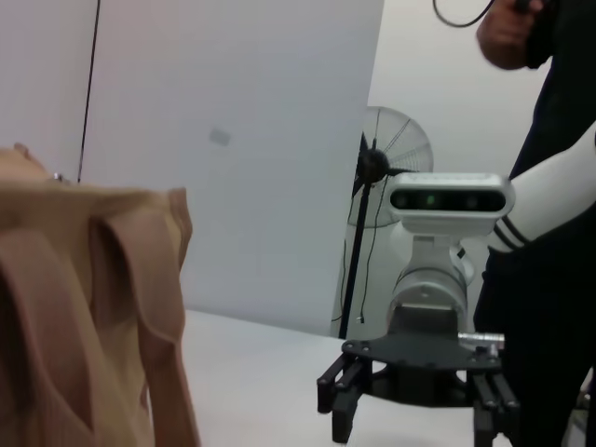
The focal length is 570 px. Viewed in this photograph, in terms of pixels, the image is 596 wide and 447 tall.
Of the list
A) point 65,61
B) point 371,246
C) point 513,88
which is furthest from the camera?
point 371,246

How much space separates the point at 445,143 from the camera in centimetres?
217.7

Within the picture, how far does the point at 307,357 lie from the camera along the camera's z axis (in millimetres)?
708

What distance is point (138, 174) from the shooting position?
0.837 metres

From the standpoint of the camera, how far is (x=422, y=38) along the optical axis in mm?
2138

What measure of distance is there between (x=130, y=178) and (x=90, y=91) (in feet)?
0.444

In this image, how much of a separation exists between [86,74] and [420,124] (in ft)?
5.148

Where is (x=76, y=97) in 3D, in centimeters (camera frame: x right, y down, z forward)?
(-30.0, -18.0, 80.0)

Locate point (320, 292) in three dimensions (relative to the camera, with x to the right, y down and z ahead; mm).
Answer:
(43, 99, 834)

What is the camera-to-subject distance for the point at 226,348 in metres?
0.695

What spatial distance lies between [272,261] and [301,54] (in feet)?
0.972

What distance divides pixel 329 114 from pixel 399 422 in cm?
43.3

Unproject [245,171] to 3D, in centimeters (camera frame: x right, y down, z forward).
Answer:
(-6.7, -7.9, 82.0)

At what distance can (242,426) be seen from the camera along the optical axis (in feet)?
1.650

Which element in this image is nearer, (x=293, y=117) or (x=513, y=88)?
(x=293, y=117)

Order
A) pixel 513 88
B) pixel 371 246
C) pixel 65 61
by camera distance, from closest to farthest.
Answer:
1. pixel 65 61
2. pixel 513 88
3. pixel 371 246

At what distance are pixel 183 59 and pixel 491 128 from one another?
160.8 centimetres

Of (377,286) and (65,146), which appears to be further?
(377,286)

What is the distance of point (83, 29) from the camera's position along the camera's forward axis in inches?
30.85

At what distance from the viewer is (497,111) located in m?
2.127

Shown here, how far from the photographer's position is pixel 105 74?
32.31 inches

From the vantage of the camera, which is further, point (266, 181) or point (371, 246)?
point (371, 246)

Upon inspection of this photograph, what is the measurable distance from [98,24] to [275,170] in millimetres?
324
